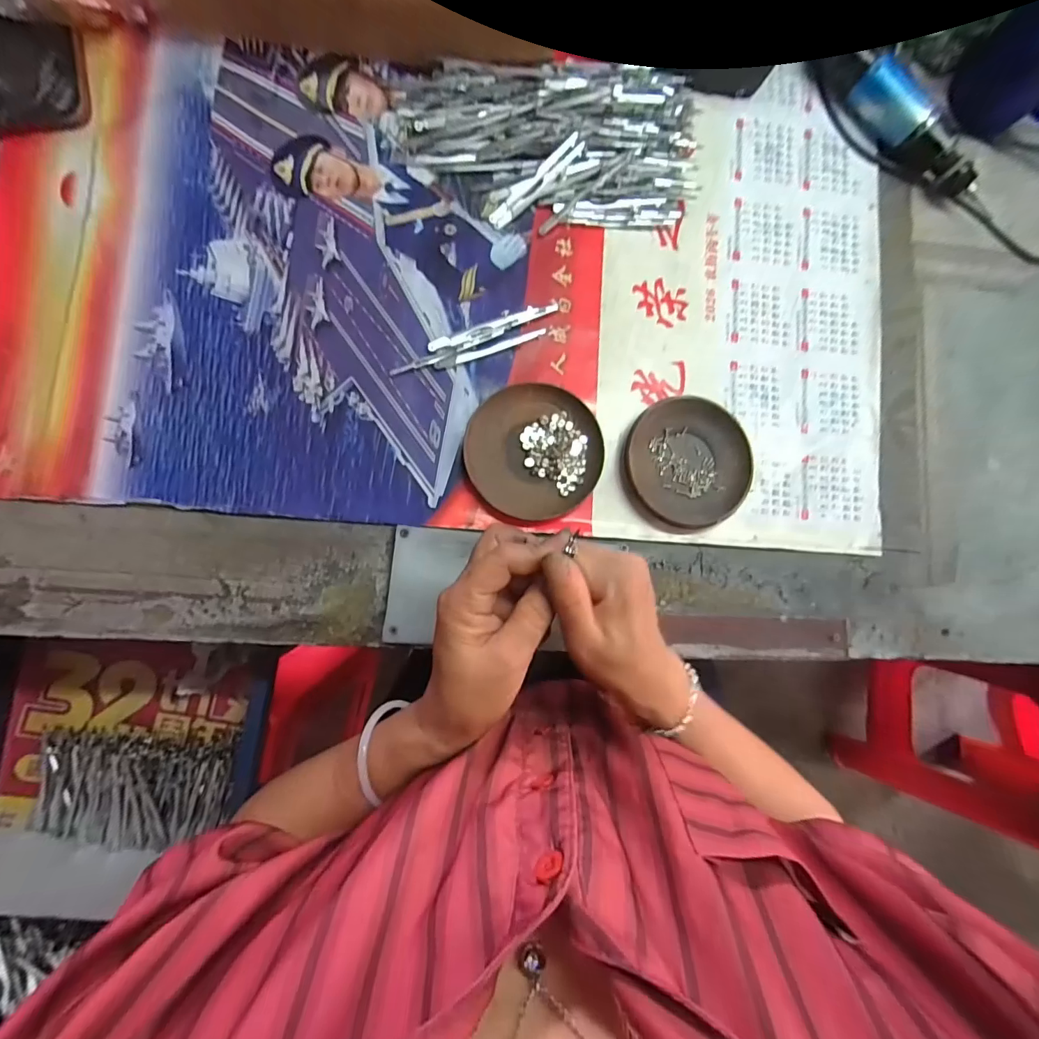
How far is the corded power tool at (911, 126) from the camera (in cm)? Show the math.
Opposite edges: (867, 62), (967, 192)
True span across the line of sight: about 15.9 cm
Span in pixels = sqrt((967 - 867)^2 + (192 - 62)^2) = 164 px
Focal length: about 460 px
Depth = focal length * true span / span in pixels = 460 * 15.9 / 164 = 44.6 cm
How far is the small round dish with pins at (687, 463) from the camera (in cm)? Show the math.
Opposite edges: (687, 396), (687, 531)
True span across the line of sight: about 12.0 cm
Span in pixels = 531 - 396 = 135 px
Depth = focal length * true span / span in pixels = 460 * 12.0 / 135 = 40.9 cm
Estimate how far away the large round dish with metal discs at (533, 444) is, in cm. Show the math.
Opposite edges: (461, 453), (605, 453)
True span across the line of sight: about 12.3 cm
Span in pixels = 605 - 461 = 144 px
Depth = focal length * true span / span in pixels = 460 * 12.3 / 144 = 39.3 cm
